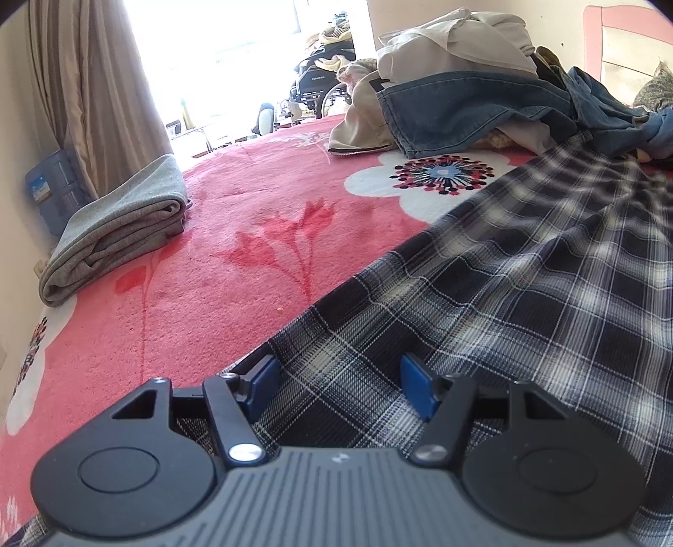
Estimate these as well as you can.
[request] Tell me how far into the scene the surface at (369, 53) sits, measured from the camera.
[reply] 56.2 inches
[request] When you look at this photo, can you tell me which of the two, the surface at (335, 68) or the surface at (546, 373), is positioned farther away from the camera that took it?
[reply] the surface at (335, 68)
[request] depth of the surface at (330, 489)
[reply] 2.0 inches
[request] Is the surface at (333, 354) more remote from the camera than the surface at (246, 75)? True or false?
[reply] false
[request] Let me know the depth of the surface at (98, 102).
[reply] 38.0 inches
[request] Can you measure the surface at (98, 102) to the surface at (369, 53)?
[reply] 57.9 inches
